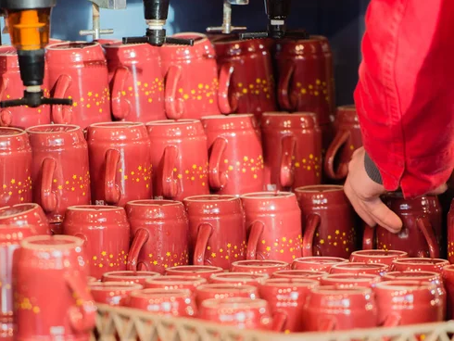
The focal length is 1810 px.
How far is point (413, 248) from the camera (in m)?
2.544
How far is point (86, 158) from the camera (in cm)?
244.5
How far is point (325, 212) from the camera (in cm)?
255.4
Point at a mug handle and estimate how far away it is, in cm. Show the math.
Location: (86, 305)
Opposite edges: (74, 271), (86, 331)
Span in pixels = √((86 - 74)² + (331 - 271)²) = 61 px
Actual span ≈ 6.8 cm
Distance = focal length × actual span / span in pixels = 1810 × 6.8 / 61 = 201.8 cm
